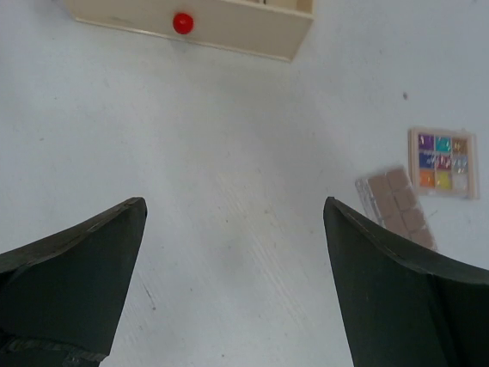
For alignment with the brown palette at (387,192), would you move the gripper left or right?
right
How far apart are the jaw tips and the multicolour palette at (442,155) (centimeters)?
28.8
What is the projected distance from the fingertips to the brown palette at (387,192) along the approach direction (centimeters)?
10.8
